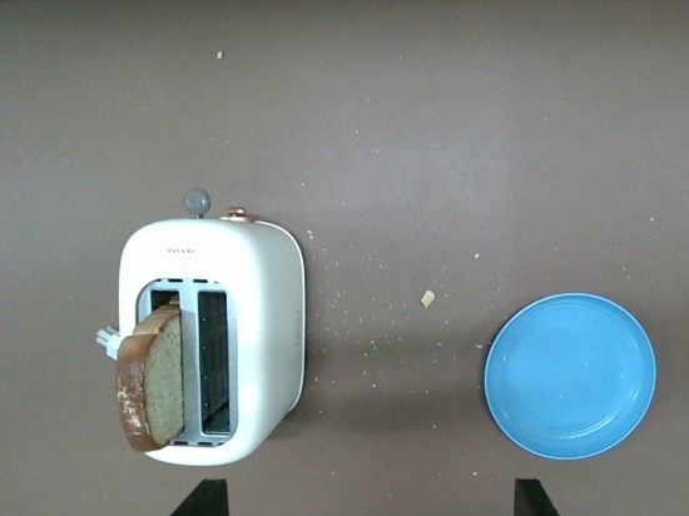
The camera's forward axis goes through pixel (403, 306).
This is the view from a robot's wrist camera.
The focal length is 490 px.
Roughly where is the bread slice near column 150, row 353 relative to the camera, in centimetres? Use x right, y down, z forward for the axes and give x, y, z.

(-19.2, 3.6, 36.6)

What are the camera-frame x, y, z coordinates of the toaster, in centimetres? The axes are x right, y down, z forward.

(-14.4, -3.2, 40.9)

